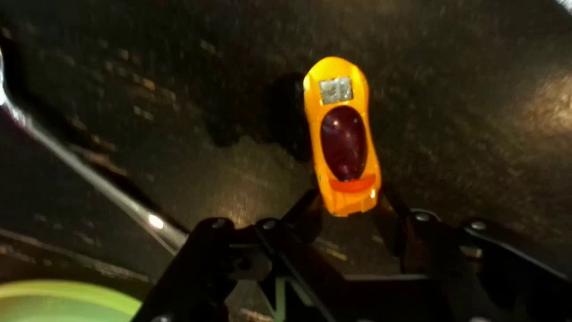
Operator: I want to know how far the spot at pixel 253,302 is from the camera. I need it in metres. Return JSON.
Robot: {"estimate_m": 0.113}
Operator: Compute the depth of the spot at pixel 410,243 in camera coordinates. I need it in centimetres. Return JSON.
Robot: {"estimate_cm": 10.8}
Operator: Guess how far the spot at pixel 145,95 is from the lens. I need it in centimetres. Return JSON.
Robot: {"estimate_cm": 17.1}
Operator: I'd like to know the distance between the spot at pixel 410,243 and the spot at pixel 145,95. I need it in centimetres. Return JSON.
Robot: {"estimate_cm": 14.5}
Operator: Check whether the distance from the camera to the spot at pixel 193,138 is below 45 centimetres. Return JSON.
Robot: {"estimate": true}
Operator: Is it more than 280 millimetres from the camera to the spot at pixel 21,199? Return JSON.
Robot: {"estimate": false}
